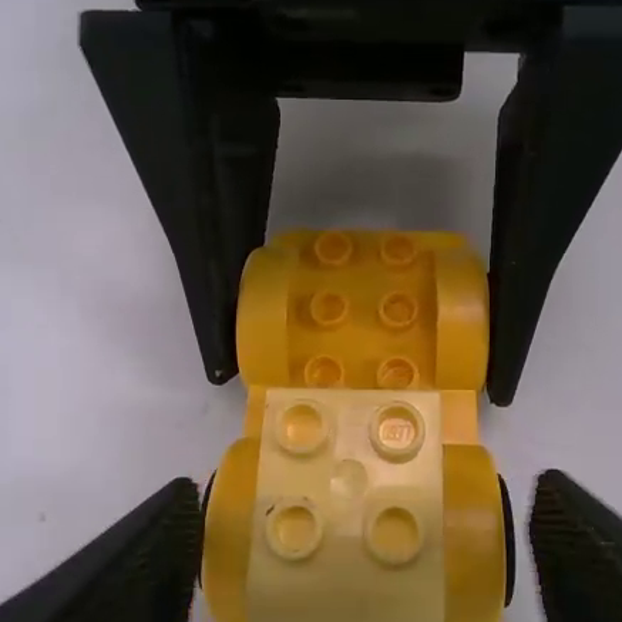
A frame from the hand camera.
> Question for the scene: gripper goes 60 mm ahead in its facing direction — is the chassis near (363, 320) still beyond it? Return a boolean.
False
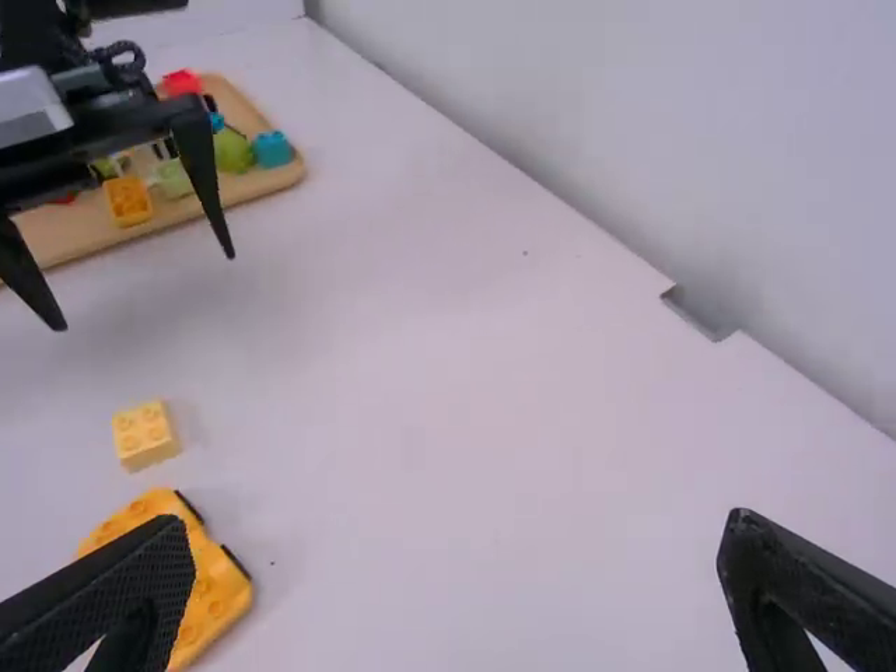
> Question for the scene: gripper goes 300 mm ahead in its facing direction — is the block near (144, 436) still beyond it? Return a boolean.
False
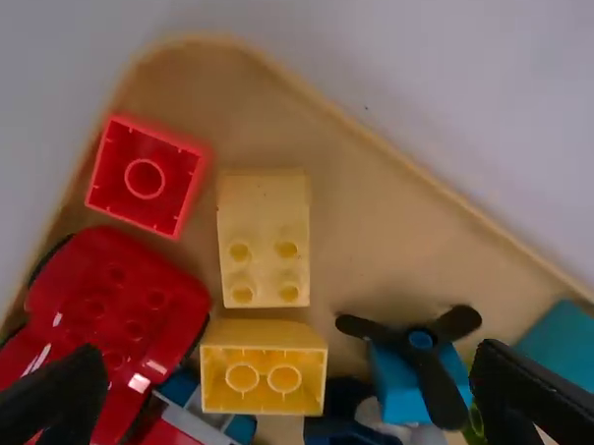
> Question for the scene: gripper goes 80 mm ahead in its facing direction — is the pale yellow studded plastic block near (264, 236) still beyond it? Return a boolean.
False
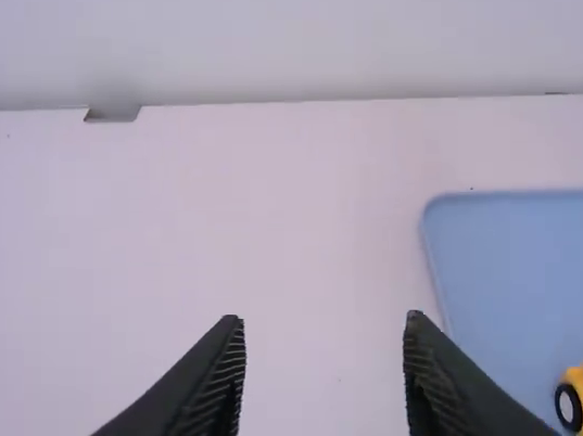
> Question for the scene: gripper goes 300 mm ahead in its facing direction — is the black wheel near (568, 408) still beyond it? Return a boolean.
False
